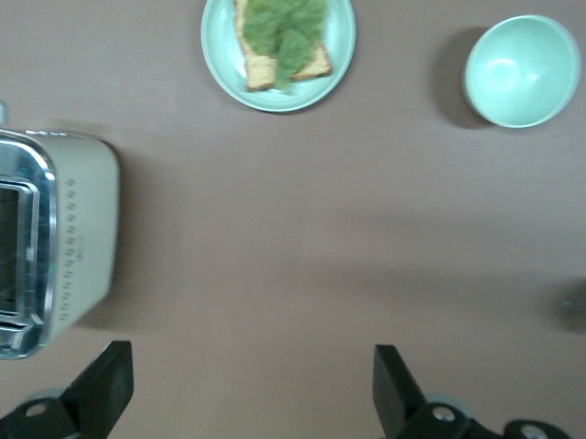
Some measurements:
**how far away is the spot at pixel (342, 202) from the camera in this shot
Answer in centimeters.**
Looking through the camera, the spot at pixel (342, 202) is about 59.6 centimeters away.

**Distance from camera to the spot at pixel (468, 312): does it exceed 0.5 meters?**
Yes.

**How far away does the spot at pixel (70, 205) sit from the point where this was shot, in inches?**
The spot at pixel (70, 205) is at a depth of 17.6 inches.

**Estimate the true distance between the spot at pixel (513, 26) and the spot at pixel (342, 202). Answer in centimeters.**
The actual distance between the spot at pixel (513, 26) and the spot at pixel (342, 202) is close to 31.1 centimeters.

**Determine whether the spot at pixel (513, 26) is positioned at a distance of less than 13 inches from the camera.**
No.

